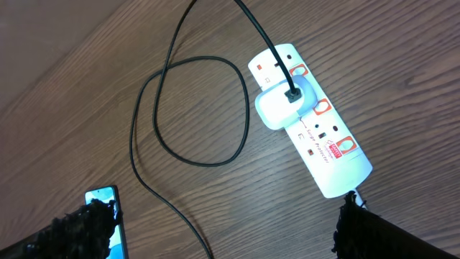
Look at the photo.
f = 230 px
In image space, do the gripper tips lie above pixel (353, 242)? yes
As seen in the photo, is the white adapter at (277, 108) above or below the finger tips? above
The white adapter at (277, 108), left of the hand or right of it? right
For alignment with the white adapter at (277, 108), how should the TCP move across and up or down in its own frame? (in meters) right 0.057 m / down 0.021 m
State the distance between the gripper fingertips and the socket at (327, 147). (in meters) 0.222 m
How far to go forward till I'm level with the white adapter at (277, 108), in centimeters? 18.9 cm
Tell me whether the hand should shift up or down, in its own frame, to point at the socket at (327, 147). down
